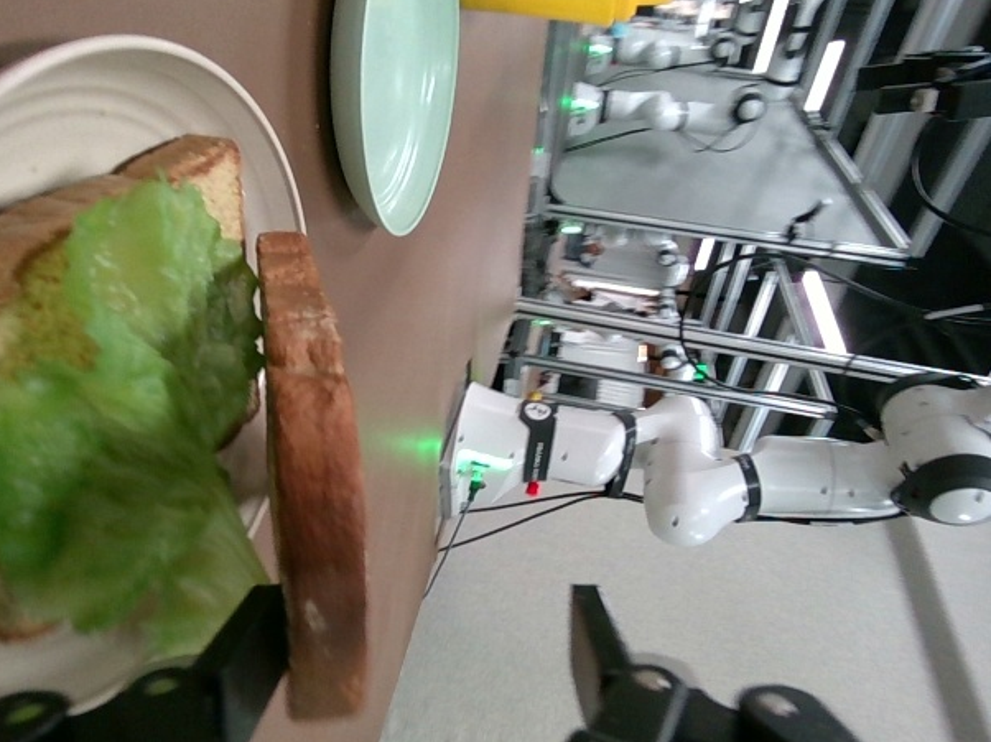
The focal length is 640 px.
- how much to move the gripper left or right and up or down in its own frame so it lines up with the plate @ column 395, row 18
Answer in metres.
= 0.038 left, 0.264 up
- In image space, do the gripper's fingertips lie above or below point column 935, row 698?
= Above
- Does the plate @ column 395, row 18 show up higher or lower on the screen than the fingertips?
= Higher
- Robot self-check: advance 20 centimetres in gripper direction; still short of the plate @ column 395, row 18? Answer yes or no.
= Yes
